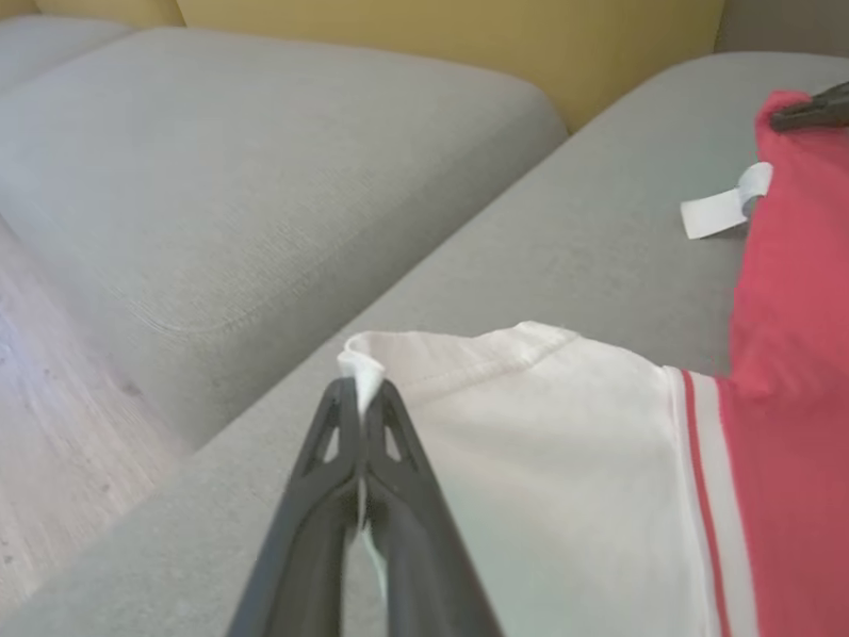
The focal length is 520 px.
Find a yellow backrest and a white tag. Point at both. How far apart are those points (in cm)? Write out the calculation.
Yellow backrest: pixel (578, 17), depth ≈ 58.0 cm
White tag: pixel (712, 214), depth ≈ 31.7 cm
Offset across the image ≈ 29.8 cm
Depth offset = 58.0 - 31.7 = 26.3 cm
Straight-line distance = sqrt(offset across the image^2 + depth offset^2) = sqrt(29.8^2 + 26.3^2) = 39.7 cm
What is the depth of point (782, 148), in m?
0.278
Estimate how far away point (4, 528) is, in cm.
76.6
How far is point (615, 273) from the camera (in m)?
0.311
